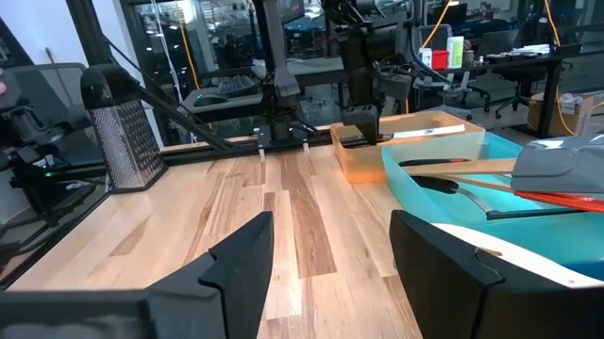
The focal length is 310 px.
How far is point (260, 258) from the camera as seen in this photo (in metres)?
0.08

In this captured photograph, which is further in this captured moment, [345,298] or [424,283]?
[345,298]

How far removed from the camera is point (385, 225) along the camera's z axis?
415 mm

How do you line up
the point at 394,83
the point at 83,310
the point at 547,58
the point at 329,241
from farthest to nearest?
the point at 547,58
the point at 394,83
the point at 329,241
the point at 83,310

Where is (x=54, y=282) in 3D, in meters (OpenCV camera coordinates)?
(-0.318, 0.139, 0.377)

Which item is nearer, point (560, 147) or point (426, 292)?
point (426, 292)

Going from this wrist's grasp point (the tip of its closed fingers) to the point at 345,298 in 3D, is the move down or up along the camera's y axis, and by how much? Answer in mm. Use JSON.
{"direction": "down", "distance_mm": 110}

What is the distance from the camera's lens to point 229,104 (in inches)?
44.06

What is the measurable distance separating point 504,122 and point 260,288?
13.274 ft

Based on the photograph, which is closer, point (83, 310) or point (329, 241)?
point (83, 310)

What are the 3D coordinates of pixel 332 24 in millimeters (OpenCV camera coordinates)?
(39, -249, 516)

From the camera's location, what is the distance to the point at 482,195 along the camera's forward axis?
43.7 cm

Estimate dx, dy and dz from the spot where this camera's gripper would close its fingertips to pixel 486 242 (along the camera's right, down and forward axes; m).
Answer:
(0.131, 0.039, 0.135)

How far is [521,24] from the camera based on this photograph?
305.2 centimetres

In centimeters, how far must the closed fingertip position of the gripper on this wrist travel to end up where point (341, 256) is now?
27.3

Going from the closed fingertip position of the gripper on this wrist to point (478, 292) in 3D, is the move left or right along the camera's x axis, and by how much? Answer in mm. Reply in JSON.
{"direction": "right", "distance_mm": 23}

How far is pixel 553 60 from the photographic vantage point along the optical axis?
2673 mm

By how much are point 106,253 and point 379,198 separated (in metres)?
0.41

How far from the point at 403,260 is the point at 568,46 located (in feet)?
11.56

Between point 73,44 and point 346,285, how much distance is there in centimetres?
357.6

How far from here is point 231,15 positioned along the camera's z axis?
11.305 ft

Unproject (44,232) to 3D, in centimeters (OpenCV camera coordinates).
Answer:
(-215.7, 49.9, 246.3)

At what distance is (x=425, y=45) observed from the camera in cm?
246.2

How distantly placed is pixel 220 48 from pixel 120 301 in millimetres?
3904

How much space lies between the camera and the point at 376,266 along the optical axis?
0.34 meters

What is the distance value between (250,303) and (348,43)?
19.74 inches

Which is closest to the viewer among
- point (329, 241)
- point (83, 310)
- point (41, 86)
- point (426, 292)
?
point (83, 310)
